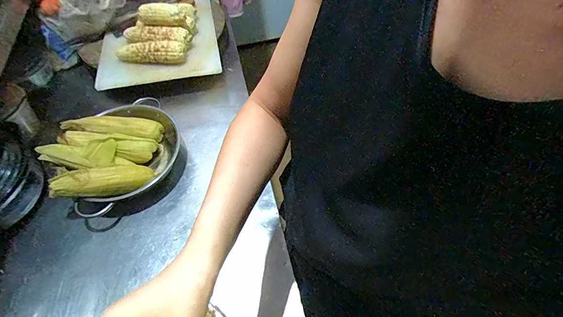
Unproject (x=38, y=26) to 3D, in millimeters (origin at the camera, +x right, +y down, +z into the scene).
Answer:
(-695, -376, 879)

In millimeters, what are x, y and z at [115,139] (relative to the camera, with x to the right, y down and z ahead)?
(-394, -45, 730)

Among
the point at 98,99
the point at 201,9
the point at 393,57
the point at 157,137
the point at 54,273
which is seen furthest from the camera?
the point at 98,99

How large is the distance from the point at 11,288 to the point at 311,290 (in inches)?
22.24

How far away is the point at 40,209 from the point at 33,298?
0.589ft

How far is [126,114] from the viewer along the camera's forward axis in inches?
31.45

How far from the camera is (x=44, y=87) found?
36.76 inches

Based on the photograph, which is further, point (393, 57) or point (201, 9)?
point (201, 9)

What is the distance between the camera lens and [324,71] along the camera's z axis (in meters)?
0.292

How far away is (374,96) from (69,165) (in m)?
0.676

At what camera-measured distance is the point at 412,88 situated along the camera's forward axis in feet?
0.958

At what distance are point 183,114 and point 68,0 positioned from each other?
0.456 meters

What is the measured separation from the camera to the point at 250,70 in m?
2.097

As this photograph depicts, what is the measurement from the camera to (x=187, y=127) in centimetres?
83.1

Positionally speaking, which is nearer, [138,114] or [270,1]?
[138,114]

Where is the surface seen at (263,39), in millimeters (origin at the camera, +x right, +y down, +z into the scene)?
(-129, -842, 2185)

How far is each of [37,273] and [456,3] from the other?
2.580 feet

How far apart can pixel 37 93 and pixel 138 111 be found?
34.6 cm

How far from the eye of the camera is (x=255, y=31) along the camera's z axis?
6.862ft

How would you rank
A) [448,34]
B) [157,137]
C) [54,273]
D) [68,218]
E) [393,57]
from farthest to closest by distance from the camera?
[157,137] > [68,218] > [54,273] > [393,57] > [448,34]

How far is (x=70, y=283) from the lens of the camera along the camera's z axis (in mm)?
609

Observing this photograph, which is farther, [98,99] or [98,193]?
[98,99]

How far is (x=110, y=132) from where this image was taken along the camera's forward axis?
2.426 feet
